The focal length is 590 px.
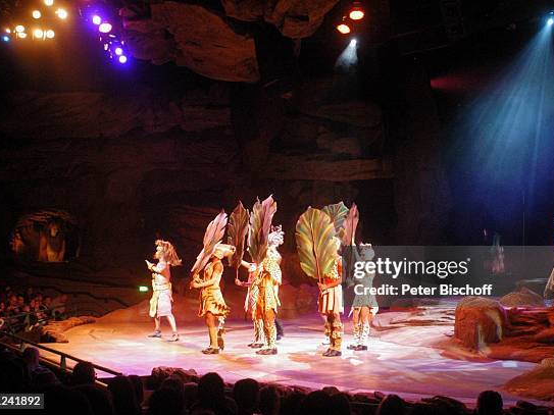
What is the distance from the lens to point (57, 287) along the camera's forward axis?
16.8 metres

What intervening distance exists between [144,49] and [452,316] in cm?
929

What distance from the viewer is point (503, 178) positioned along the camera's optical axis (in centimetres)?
1969

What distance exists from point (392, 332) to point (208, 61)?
7.75m

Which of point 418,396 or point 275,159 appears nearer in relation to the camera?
point 418,396

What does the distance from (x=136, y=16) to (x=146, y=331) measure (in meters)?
6.84

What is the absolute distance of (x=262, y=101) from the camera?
17352 millimetres

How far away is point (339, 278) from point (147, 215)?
11.8 m

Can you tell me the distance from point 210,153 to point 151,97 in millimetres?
2379

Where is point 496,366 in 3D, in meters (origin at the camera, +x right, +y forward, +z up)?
(2.98, 7.94, -2.16)

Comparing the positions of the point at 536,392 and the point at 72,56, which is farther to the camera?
the point at 72,56

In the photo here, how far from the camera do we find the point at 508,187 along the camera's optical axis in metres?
19.7

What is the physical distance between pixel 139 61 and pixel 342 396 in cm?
1556

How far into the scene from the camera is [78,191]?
17.8 m

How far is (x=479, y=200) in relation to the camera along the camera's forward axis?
67.4 ft

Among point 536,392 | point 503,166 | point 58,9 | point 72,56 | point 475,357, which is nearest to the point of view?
point 536,392

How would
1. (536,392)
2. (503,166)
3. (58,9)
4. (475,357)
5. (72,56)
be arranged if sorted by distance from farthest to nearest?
1. (503,166)
2. (72,56)
3. (58,9)
4. (475,357)
5. (536,392)

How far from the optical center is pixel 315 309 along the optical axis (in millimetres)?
16283

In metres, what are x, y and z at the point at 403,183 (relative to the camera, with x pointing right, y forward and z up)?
(3.88, 17.96, 0.75)

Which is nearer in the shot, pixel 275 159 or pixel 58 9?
pixel 58 9

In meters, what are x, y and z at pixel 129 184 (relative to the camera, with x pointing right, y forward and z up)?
(-4.50, 17.94, 0.71)

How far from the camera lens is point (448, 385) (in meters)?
6.80

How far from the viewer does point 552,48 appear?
15.0m
